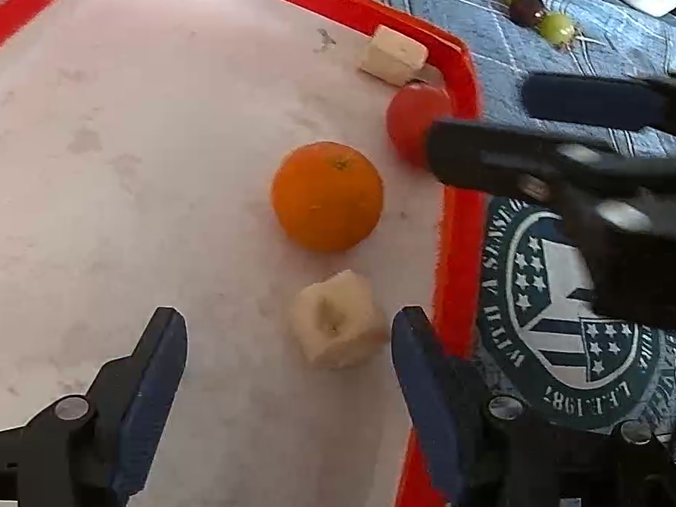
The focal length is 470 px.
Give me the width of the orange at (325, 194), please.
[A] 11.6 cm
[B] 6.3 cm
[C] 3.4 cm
[C] 3.4 cm

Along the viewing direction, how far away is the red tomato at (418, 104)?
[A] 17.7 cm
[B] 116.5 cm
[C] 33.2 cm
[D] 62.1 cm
[A] 17.7 cm

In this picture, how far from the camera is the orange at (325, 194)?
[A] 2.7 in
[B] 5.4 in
[B] 5.4 in

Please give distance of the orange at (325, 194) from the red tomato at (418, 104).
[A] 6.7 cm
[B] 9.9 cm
[A] 6.7 cm

